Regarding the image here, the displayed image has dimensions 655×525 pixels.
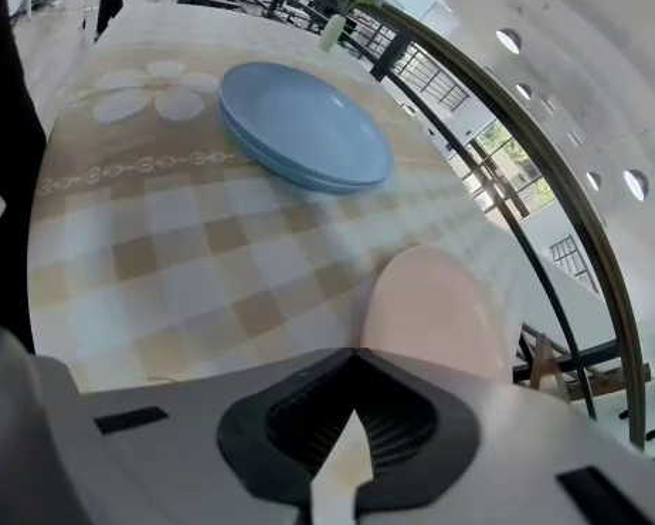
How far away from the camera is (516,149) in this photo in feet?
13.048

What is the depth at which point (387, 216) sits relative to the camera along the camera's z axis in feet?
0.937

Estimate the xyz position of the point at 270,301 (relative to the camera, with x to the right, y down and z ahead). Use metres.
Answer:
(-0.047, 0.032, 0.174)

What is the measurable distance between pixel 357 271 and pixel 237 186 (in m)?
0.150

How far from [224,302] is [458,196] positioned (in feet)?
1.777

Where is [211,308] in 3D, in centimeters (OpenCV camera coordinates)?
(-8.6, 3.5, 15.2)

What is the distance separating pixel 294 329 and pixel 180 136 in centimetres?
23.0

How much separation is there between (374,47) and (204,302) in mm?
5240

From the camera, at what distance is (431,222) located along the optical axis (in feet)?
1.114

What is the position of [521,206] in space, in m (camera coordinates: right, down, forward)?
(5.177, -1.439, 4.262)

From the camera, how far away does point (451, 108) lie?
4.855m

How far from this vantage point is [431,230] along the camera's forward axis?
12.89 inches

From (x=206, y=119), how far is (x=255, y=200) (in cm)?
13.3

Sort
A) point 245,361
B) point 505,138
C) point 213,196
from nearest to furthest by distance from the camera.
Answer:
point 245,361
point 213,196
point 505,138

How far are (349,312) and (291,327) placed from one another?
2.24 inches

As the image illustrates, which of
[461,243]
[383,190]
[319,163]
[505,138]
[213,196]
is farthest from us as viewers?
[505,138]

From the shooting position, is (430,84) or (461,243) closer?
(461,243)

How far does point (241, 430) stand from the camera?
0.050 m

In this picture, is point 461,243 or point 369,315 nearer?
point 369,315

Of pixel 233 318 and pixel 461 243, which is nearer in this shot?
pixel 233 318

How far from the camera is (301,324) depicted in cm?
17.7

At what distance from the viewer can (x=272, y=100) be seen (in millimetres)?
268

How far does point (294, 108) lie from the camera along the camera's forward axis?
28.4cm
